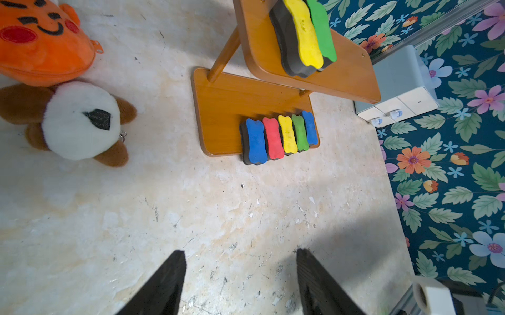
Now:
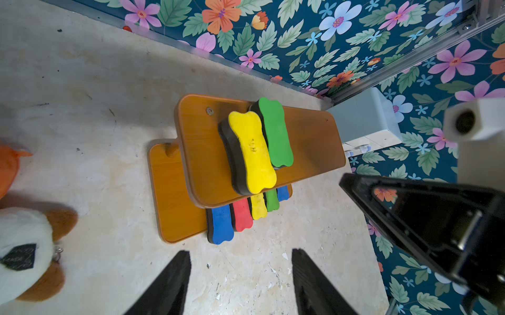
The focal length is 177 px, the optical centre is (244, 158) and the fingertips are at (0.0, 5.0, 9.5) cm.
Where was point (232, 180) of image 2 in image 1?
[282, 58]
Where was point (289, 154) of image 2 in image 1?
[333, 51]
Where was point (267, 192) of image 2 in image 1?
[297, 128]
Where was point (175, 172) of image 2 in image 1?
[214, 96]
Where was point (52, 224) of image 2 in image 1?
[119, 107]
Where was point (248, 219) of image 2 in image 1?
[280, 149]
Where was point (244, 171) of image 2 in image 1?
[296, 42]
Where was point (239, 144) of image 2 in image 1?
[291, 18]
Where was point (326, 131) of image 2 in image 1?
[362, 64]
